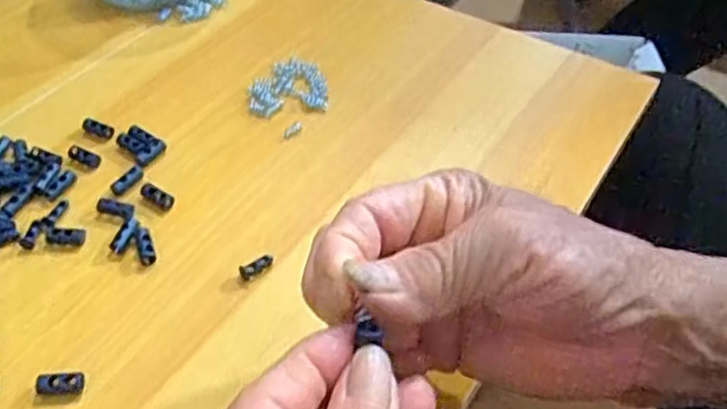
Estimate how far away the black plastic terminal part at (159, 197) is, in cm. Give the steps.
Edges: (141, 188), (172, 206)
Actual span: about 1.9 cm
Span in pixels = sqrt((172 - 141)^2 + (206 - 188)^2) = 36 px
Focal length: about 680 px
Depth = focal length * actual span / span in pixels = 680 * 1.9 / 36 = 35.9 cm
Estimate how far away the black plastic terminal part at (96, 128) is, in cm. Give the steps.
Edges: (81, 123), (113, 135)
Actual span: about 1.9 cm
Span in pixels = sqrt((113 - 81)^2 + (135 - 123)^2) = 34 px
Depth = focal length * actual span / span in pixels = 680 * 1.9 / 34 = 38.0 cm
